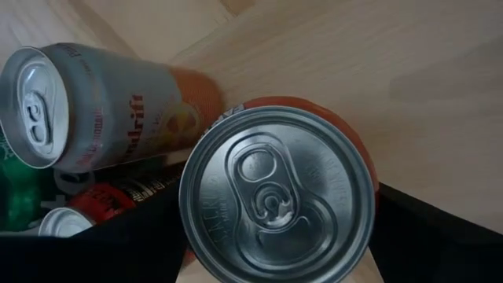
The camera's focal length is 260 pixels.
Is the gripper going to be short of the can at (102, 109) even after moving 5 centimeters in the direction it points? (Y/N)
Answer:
N
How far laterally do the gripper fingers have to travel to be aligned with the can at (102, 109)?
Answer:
0.081 meters to the left
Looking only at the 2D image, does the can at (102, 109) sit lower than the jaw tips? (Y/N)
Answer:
N
